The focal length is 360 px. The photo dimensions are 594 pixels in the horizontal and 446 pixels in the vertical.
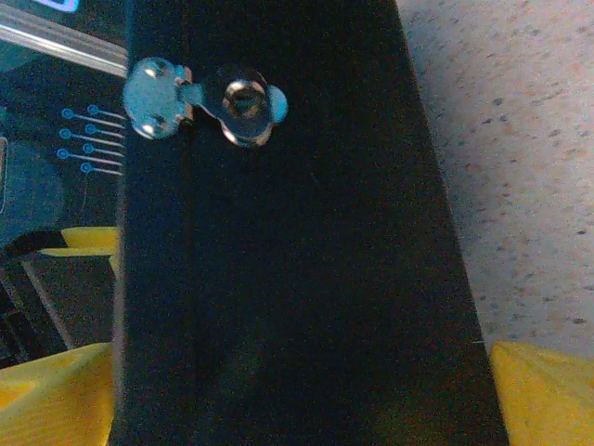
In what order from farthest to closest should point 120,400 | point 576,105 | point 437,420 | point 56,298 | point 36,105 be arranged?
point 36,105, point 56,298, point 576,105, point 437,420, point 120,400

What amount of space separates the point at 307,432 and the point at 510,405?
0.047 m

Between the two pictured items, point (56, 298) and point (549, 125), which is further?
point (56, 298)

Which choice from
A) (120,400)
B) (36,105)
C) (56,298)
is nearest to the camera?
(120,400)

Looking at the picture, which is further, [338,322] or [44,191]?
[44,191]

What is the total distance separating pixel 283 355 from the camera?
0.084m

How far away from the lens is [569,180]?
0.136m

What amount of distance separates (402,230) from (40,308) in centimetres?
16.9

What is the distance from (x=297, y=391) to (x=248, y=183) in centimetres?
5.2

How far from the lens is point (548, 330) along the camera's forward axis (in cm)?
13.7

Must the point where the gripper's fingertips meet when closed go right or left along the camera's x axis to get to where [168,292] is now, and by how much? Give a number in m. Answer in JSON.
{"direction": "left", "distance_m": 0.030}

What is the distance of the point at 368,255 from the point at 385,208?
0.055 feet

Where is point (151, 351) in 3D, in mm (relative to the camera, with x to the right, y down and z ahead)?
(-30, 26, 74)

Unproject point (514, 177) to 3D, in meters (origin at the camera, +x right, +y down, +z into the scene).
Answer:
(0.091, -0.021, 0.152)

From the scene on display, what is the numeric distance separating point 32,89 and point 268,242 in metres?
0.740

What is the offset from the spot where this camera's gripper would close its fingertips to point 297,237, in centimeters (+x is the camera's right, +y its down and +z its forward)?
(-0.2, -3.2, 0.2)

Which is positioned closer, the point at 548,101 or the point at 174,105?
the point at 174,105

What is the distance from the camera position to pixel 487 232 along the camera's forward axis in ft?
0.521

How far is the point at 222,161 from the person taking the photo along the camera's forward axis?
0.308 ft

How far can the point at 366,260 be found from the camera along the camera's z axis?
0.100 metres

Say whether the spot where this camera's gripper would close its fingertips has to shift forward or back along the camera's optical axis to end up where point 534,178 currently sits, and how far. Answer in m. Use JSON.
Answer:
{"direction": "forward", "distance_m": 0.053}

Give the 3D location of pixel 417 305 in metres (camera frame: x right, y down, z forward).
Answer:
(0.033, 0.022, 0.101)

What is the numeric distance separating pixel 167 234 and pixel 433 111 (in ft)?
0.514

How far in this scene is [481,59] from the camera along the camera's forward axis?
169 mm

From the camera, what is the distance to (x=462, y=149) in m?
0.172

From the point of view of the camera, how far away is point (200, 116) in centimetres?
9.5

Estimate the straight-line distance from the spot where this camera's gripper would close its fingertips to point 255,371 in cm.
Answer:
1.7
